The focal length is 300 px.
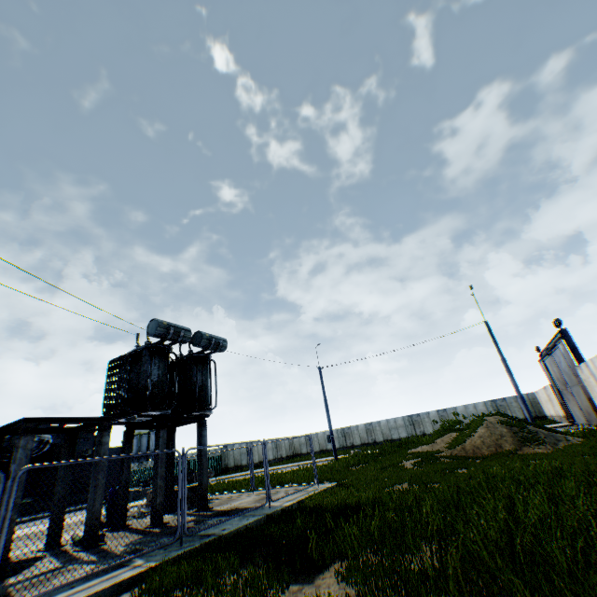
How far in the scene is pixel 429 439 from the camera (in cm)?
1755

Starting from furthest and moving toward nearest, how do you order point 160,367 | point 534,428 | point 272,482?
point 272,482, point 534,428, point 160,367

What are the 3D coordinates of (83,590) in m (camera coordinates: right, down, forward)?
(-3.93, 5.33, 5.46)

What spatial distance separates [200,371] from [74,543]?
7.06 metres

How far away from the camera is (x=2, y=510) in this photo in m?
5.09

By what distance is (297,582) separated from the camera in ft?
15.6

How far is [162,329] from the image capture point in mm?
12656

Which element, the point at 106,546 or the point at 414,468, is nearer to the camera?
the point at 106,546

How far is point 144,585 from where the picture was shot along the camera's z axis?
18.8 ft

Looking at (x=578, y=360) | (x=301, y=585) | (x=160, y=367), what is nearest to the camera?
(x=301, y=585)

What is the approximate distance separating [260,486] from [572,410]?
83.7 ft

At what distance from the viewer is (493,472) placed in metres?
9.41

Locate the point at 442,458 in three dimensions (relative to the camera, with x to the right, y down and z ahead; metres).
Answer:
(7.15, 7.93, 14.80)

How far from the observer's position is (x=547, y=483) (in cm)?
658

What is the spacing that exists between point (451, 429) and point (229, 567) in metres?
15.7

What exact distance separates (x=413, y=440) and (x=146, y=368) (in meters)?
15.6

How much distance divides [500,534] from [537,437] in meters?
13.9

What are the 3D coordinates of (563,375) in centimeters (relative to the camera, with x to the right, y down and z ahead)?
(2023, 587, 2275)

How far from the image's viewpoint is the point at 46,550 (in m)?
9.40

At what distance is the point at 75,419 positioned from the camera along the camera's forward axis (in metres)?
9.67

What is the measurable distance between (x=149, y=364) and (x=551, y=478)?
13754mm

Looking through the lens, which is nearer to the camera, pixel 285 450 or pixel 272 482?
pixel 272 482

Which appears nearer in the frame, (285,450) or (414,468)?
(414,468)
